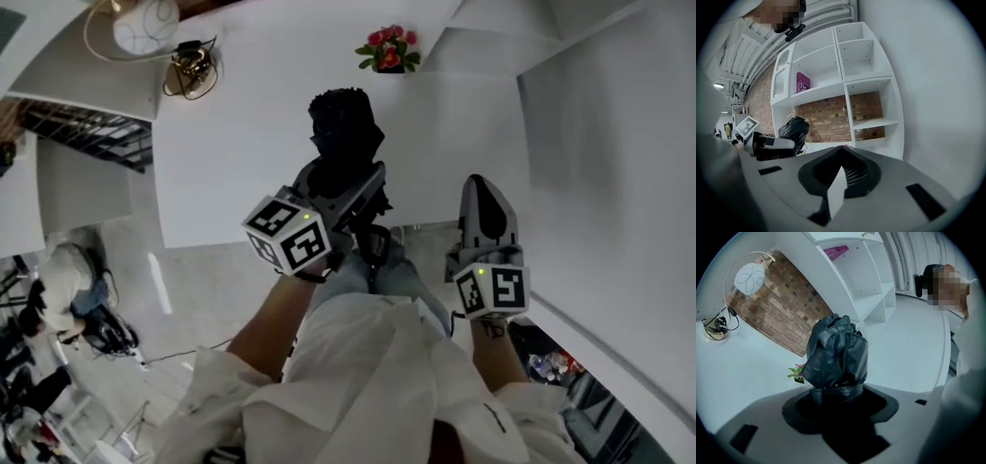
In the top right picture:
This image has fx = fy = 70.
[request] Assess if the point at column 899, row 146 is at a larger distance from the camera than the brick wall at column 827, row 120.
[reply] Nope
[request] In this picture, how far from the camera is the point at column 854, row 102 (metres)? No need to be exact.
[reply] 0.67
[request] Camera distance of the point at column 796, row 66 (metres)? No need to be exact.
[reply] 0.49
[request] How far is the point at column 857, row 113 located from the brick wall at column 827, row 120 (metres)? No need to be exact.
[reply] 0.32
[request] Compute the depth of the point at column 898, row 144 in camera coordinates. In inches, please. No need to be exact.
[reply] 13
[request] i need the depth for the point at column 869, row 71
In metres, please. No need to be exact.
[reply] 0.56
